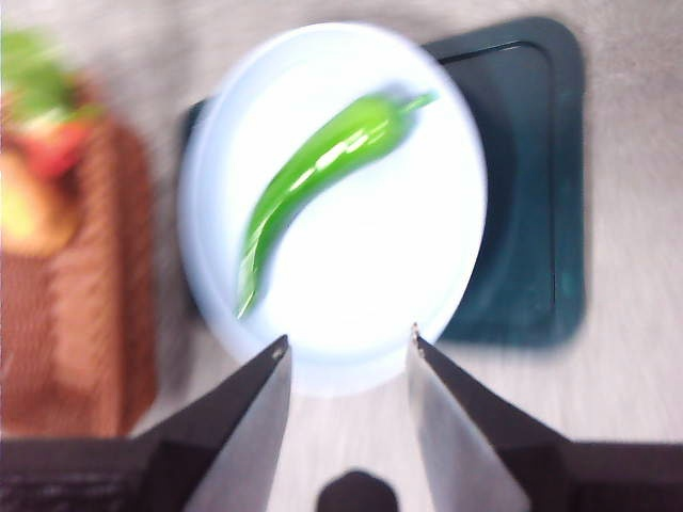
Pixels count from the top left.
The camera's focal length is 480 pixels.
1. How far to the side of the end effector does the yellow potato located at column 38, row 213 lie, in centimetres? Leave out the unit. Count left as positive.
+24.8
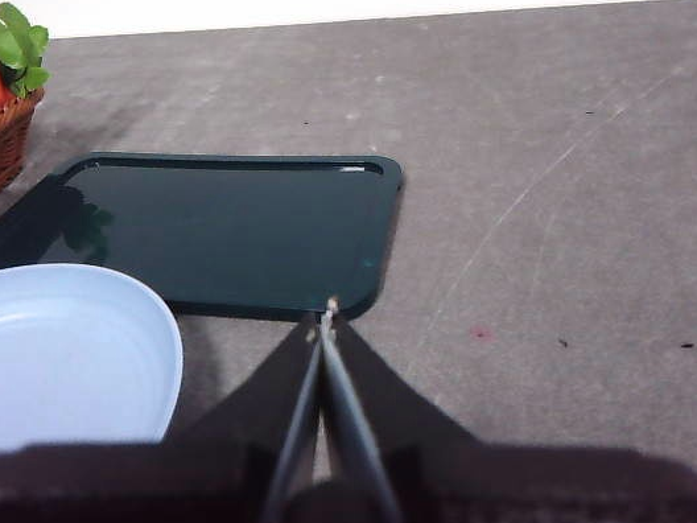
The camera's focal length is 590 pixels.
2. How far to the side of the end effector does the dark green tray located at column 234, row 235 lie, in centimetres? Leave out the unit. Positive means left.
+5.5
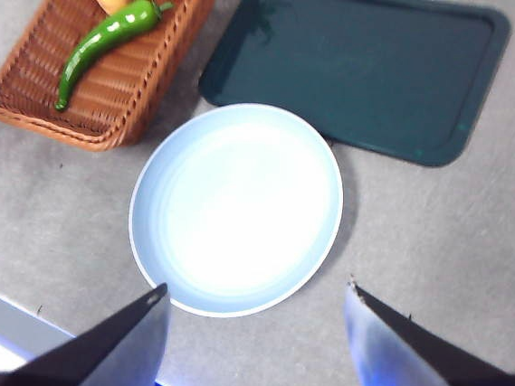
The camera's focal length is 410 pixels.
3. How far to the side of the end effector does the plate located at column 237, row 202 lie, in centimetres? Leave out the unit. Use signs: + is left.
+2.0
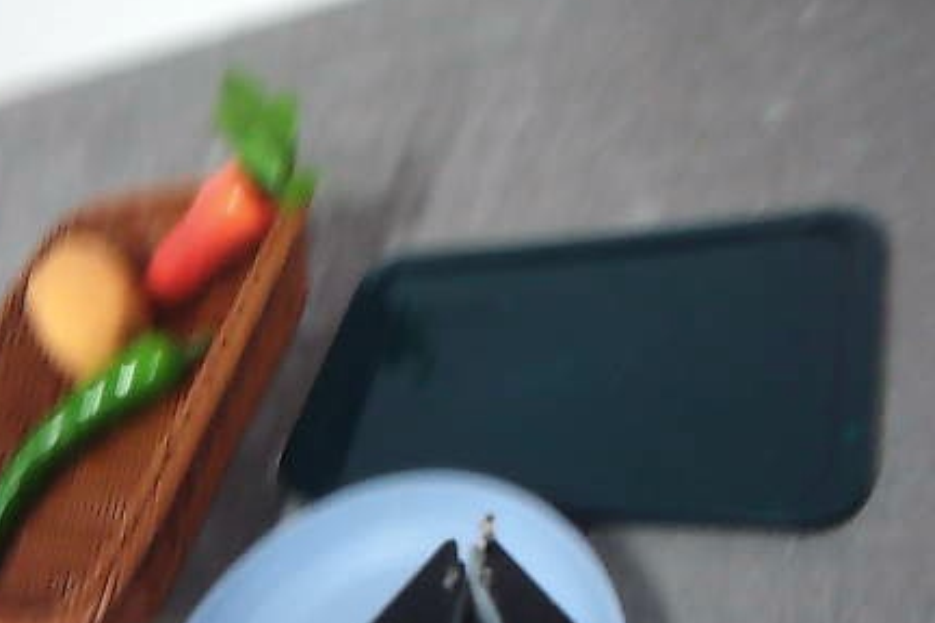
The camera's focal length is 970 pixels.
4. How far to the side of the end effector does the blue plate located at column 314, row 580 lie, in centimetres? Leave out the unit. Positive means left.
+6.7
